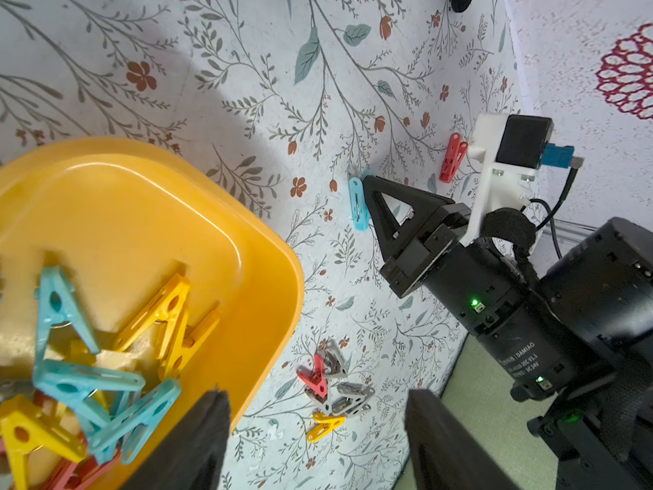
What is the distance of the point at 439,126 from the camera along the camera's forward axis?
0.357 m

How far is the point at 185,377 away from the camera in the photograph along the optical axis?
0.230 m

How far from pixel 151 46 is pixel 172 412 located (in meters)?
0.225

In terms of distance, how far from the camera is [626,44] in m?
0.368

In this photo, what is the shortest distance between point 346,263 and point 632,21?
42.2cm

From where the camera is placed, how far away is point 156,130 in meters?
0.179

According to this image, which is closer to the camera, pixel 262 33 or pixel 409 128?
pixel 262 33

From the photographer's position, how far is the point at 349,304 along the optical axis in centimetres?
35.5

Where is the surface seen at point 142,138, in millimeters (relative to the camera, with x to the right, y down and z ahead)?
(-108, -59, 175)

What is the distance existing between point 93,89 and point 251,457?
0.337m

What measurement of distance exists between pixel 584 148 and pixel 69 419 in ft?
2.520

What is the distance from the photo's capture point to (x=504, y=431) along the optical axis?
57.0 cm

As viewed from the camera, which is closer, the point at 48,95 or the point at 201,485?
the point at 201,485

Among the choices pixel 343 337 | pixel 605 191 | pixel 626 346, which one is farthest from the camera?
pixel 605 191

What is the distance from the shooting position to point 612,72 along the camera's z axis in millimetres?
406

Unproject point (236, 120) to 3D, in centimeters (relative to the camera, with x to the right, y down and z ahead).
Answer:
(-6.2, -8.0, 20.6)

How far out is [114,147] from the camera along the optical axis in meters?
0.115

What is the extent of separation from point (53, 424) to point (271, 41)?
25.6 cm

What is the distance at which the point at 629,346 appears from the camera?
0.166m

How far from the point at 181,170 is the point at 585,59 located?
21.40 inches

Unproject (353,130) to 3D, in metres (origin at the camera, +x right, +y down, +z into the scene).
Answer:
(0.024, -0.098, 0.275)

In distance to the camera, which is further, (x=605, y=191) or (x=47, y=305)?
(x=605, y=191)

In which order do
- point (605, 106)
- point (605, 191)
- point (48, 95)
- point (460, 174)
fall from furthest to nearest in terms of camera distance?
point (605, 191) → point (605, 106) → point (460, 174) → point (48, 95)
